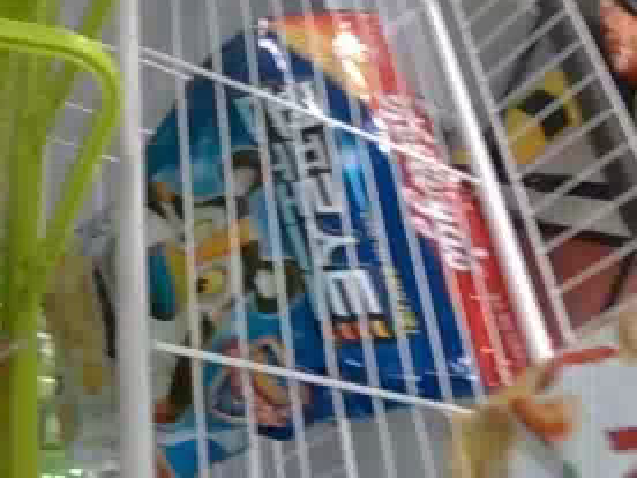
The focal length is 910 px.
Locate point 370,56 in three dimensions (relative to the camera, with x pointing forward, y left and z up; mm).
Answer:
(598, -34, 121)

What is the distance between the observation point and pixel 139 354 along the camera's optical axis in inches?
13.46

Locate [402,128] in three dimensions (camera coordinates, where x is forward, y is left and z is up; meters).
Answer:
(0.566, -0.051, 0.069)

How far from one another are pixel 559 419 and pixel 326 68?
0.929 feet

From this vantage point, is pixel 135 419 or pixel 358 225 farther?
pixel 358 225

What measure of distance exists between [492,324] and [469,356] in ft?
0.085

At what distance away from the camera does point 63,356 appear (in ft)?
2.026

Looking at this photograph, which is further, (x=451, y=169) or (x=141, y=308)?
(x=451, y=169)

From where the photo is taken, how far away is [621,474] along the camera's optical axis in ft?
1.149

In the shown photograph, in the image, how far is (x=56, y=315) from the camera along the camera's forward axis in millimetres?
632

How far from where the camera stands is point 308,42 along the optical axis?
58.4 centimetres

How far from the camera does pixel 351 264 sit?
1.691ft

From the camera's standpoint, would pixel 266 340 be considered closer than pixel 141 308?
No

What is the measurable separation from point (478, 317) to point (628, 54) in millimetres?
924

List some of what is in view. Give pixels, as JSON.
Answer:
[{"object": "basket", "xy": [24, 400]}]

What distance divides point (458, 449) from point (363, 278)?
0.111 meters

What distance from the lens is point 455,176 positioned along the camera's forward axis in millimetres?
562

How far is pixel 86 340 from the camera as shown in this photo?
1.968ft
